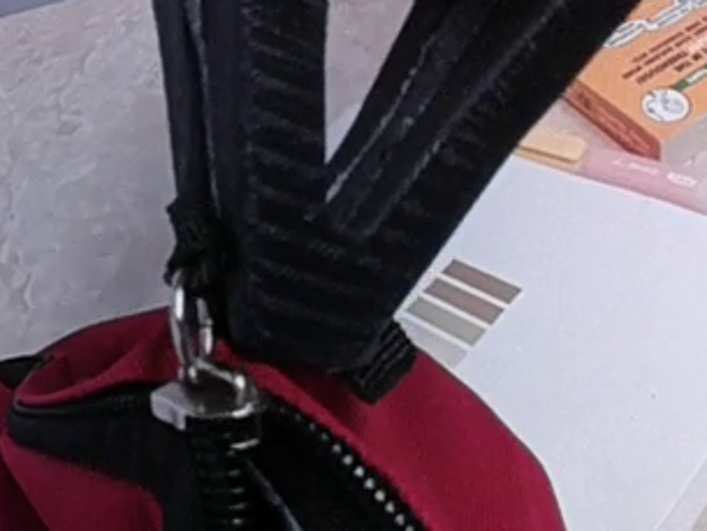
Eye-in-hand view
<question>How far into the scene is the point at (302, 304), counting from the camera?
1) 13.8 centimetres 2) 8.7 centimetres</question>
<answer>2</answer>
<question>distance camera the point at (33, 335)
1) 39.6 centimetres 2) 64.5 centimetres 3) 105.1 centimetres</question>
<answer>1</answer>
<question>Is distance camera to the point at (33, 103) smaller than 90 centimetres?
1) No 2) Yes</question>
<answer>2</answer>
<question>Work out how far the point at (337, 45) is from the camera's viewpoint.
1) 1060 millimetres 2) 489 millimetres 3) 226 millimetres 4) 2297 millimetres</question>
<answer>2</answer>
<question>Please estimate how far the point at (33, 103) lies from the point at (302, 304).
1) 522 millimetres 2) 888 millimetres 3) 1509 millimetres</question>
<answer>1</answer>
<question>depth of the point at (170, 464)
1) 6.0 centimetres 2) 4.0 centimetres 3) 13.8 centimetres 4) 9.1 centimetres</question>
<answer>4</answer>
